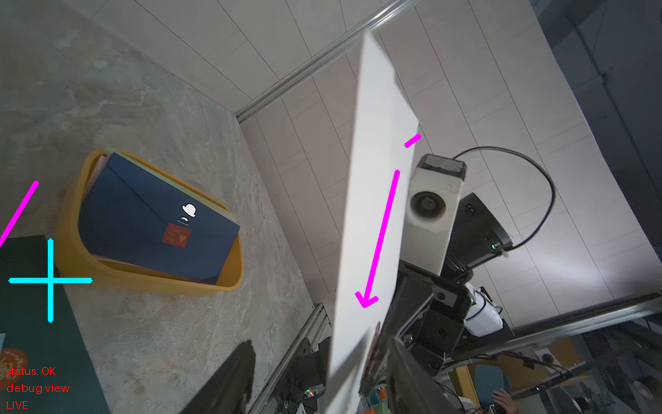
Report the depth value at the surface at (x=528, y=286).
The camera is 67.8 cm from the surface at (x=528, y=286).
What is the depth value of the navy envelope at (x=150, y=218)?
31.0 cm or so.
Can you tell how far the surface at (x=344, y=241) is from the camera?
The surface at (x=344, y=241) sits about 6.7 cm away.
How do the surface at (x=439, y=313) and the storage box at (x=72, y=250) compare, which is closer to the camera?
The closer one is the surface at (x=439, y=313).
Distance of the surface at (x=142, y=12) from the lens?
It's about 45.1 cm away.
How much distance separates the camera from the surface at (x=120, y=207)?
Estimated at 28.0 cm.
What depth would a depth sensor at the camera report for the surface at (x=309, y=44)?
Its depth is about 70.3 cm.
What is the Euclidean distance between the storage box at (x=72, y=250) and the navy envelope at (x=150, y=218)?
Roughly 8.8 cm in a straight line.
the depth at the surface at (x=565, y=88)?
About 64.3 cm from the camera.
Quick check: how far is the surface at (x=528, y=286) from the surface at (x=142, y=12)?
113.4 cm or so.
